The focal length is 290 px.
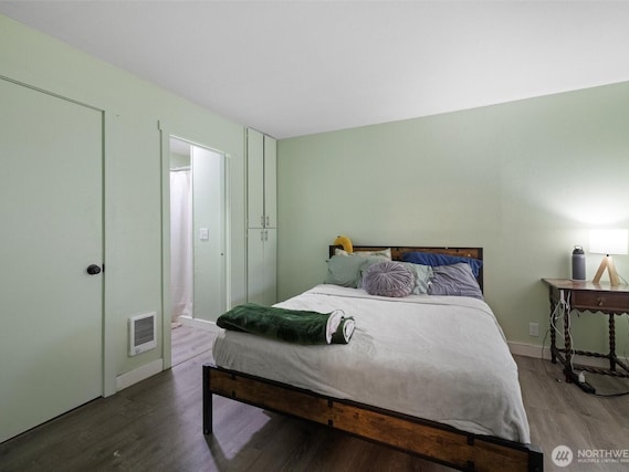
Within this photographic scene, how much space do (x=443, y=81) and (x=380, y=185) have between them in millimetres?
1258

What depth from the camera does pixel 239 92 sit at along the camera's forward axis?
2688 millimetres

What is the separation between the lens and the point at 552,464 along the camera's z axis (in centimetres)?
160

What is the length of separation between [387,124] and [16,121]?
10.8 ft

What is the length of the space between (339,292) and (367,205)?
4.32 feet

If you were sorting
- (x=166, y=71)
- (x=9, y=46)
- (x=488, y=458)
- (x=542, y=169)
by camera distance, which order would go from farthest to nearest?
(x=542, y=169) > (x=166, y=71) > (x=9, y=46) > (x=488, y=458)

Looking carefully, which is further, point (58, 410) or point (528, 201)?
point (528, 201)

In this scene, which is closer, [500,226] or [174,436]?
[174,436]

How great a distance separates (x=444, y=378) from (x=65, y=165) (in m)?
2.57

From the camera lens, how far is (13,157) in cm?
167

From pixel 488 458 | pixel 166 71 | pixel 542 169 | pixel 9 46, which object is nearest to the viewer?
pixel 488 458

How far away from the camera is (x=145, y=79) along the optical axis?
2.40m

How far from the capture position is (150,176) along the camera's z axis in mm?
2460

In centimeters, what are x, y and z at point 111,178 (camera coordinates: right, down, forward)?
(-155, -44, 216)

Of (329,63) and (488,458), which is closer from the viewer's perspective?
(488,458)

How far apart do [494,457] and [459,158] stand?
9.14 ft

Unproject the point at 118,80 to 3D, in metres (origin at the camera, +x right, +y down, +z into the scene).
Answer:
(-1.54, -1.23, 2.23)

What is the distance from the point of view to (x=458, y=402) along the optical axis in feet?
4.10

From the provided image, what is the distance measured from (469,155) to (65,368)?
13.0ft

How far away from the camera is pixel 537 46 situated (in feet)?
7.02

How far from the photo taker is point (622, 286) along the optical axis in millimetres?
2488

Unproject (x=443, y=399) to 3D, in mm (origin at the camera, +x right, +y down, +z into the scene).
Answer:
(540, 688, 1267)

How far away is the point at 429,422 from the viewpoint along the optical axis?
127cm
